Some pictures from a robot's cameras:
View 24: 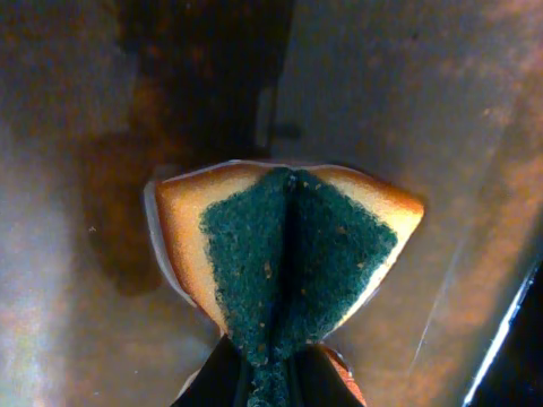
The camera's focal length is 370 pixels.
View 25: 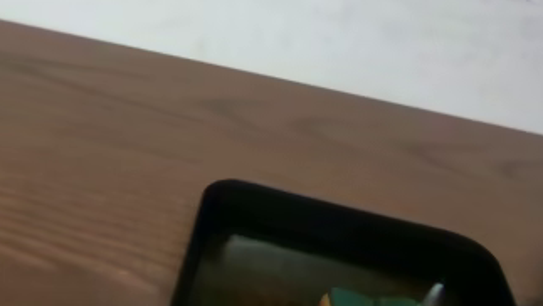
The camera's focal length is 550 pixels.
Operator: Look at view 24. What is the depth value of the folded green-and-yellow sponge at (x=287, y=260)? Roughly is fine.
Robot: 8 cm
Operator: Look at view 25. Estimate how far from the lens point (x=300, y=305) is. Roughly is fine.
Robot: 33 cm
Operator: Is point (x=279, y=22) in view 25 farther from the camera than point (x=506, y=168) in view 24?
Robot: Yes
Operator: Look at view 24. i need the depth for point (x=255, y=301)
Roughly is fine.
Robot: 7 cm
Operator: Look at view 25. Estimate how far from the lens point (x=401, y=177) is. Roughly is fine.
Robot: 50 cm
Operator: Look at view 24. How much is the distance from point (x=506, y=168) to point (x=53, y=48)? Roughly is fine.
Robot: 10 cm
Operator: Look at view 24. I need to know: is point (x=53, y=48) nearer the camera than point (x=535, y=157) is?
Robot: Yes
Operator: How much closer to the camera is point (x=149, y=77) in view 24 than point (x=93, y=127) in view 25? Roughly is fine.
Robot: 38 cm
